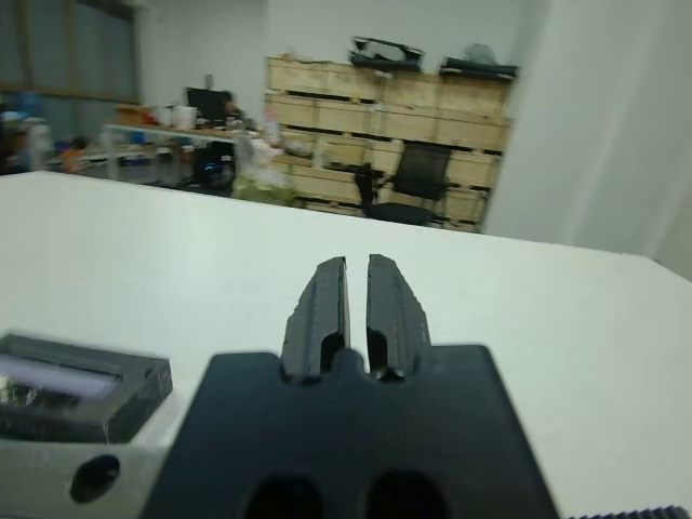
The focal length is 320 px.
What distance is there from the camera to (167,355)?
0.237 metres

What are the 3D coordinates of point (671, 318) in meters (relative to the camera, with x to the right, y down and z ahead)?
(0.386, 0.050, 0.385)

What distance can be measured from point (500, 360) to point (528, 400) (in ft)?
0.149

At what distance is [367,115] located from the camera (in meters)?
2.840

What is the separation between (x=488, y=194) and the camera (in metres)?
2.632

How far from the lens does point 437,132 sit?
101.07 inches

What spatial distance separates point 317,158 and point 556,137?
77.38 inches

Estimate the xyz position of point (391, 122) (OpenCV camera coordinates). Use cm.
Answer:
(28.2, -126.8, 262.6)

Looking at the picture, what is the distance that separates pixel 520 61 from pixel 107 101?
5.088 metres

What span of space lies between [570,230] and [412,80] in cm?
176.5

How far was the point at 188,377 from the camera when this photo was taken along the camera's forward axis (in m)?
0.219

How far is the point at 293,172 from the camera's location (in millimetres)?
2791

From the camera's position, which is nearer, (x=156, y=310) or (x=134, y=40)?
(x=156, y=310)

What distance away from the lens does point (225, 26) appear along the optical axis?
146.08 inches

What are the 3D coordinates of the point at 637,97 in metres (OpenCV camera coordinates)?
(1.833, -1.177, 2.043)

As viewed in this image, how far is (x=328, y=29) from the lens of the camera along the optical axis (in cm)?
286.2

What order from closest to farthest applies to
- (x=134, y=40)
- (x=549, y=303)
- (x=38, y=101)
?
(x=549, y=303) → (x=38, y=101) → (x=134, y=40)

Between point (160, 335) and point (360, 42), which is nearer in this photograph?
point (160, 335)

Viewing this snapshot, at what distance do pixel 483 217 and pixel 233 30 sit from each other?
3.604 meters

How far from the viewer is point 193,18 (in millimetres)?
3798

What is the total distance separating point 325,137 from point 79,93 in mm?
3571

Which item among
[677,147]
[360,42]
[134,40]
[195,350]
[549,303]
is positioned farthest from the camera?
[134,40]

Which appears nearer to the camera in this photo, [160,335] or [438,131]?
[160,335]
